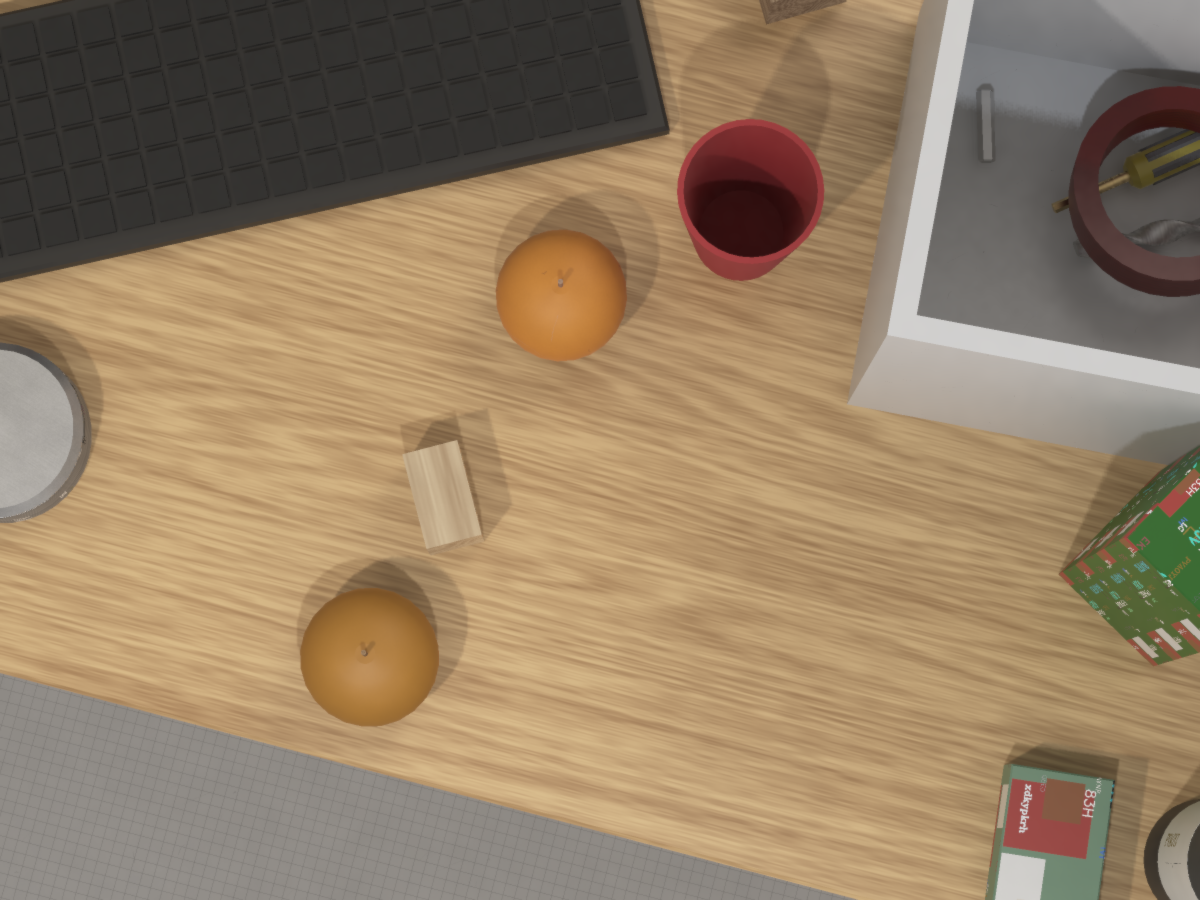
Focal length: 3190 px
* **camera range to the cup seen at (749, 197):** 1.57 m
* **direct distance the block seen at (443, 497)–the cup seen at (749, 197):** 0.22 m
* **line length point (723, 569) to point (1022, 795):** 0.18 m
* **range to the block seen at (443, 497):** 1.52 m
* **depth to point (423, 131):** 1.56 m
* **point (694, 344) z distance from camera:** 1.57 m
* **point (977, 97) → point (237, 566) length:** 0.43 m
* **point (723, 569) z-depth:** 1.56 m
